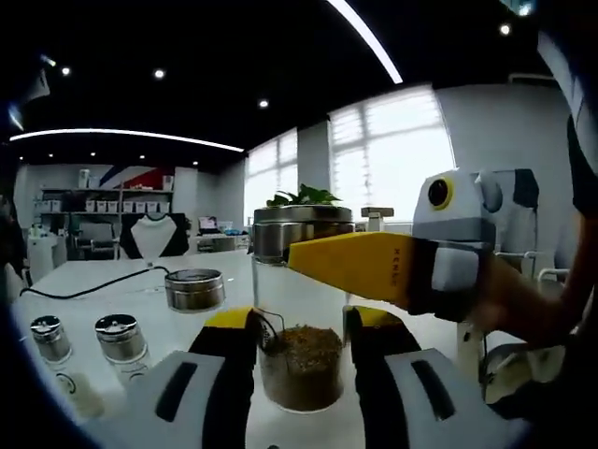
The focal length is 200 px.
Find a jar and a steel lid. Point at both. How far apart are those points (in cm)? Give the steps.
Jar: at (302, 346), depth ≈ 8.4 cm
Steel lid: at (319, 212), depth ≈ 8.4 cm
Offset across the image ≈ 6.6 cm
Depth offset = 8.4 - 8.4 = 0.0 cm
Straight-line distance = √(offset across the image² + depth offset²) = √(6.6² + 0.0²) = 6.6 cm
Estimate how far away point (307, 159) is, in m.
3.018
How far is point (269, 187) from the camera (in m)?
3.716
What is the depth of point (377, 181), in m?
2.333
